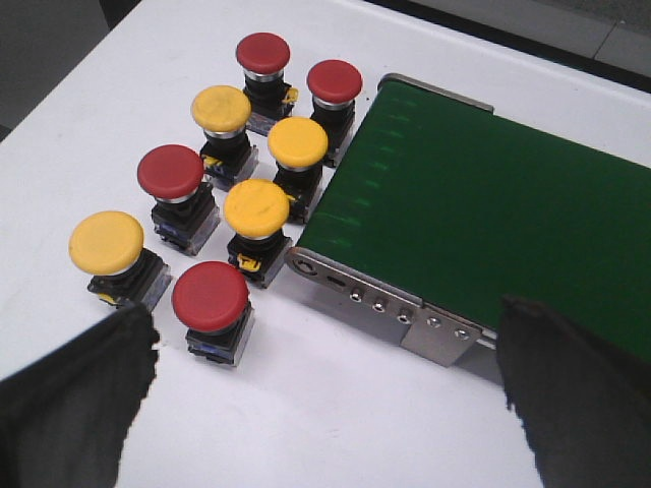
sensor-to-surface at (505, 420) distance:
31 cm
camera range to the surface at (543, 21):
45 cm
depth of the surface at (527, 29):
47 cm
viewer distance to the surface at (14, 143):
39 cm
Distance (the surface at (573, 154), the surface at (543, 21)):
19 cm
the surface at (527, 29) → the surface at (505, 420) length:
35 cm
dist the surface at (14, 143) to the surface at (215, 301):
25 cm
